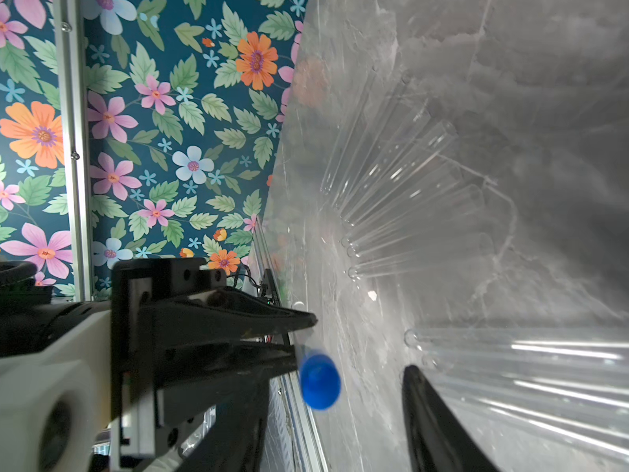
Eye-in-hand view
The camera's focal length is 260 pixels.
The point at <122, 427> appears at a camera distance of 14 cm.
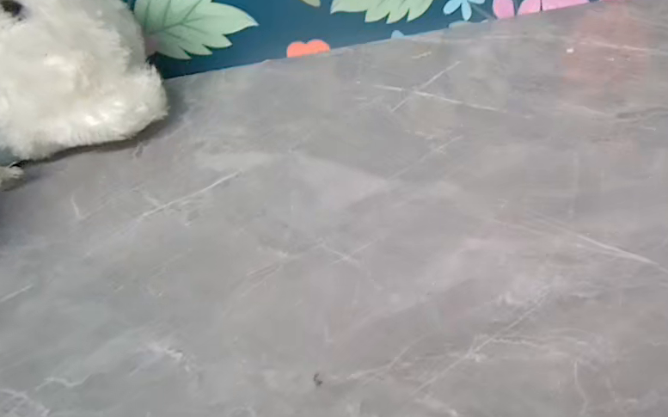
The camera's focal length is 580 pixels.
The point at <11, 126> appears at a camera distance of 37 cm.
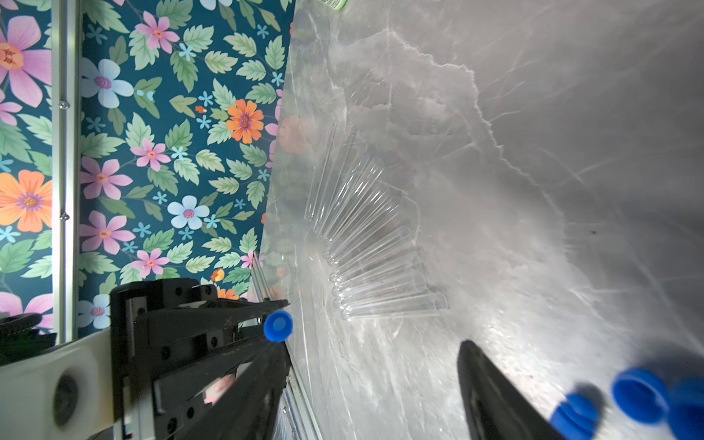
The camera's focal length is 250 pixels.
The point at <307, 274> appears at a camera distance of 41 cm.
